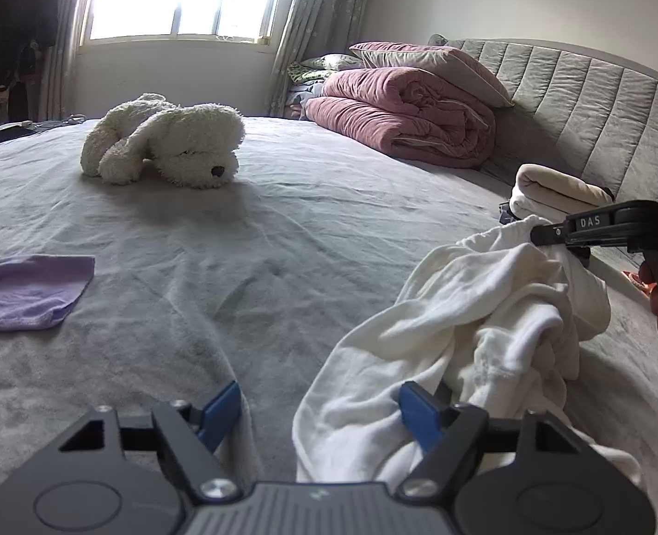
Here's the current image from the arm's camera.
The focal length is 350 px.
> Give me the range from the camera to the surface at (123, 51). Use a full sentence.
From the lens, the surface at (123, 51) is about 68.7 inches away.
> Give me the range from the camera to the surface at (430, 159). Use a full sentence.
From the lens, the surface at (430, 159) is about 42.9 inches away.
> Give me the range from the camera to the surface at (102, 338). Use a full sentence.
From the lens, the surface at (102, 338) is about 6.5 inches away.
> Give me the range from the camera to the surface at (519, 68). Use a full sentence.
From the lens, the surface at (519, 68) is about 43.1 inches away.
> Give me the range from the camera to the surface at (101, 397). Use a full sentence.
From the lens, the surface at (101, 397) is about 5.2 inches away.
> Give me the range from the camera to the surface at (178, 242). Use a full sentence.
From the lens, the surface at (178, 242) is about 10.9 inches away.
